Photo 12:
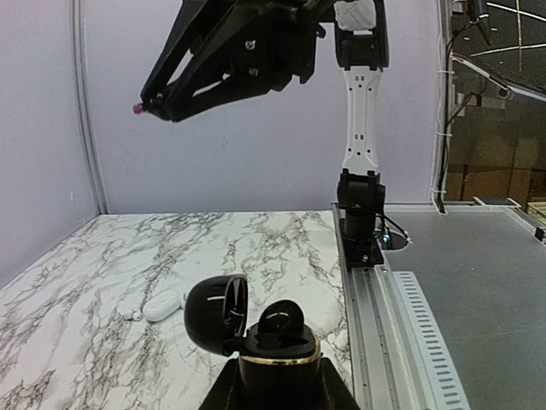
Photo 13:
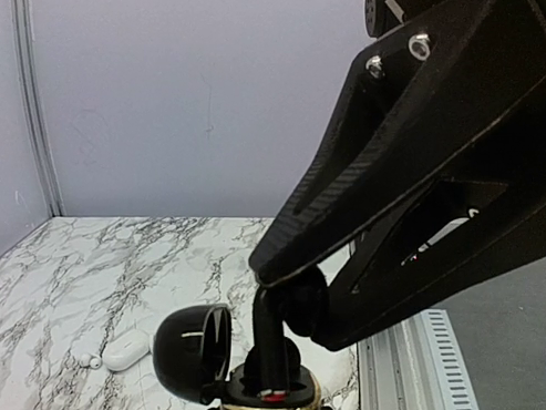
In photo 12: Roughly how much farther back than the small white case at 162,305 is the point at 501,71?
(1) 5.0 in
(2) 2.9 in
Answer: 1
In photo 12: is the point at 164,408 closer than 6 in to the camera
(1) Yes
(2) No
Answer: 2
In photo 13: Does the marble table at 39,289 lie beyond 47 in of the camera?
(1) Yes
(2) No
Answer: 2
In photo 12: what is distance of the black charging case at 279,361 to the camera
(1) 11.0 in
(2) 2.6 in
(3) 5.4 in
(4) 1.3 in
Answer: 2
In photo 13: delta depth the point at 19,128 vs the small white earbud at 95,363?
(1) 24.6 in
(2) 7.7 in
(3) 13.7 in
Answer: 3
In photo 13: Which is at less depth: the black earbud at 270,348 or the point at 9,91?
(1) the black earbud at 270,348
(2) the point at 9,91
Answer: 1
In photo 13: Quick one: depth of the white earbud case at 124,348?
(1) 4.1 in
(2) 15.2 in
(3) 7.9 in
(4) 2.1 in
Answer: 2
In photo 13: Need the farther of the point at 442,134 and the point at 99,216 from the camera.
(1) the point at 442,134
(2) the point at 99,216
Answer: 2
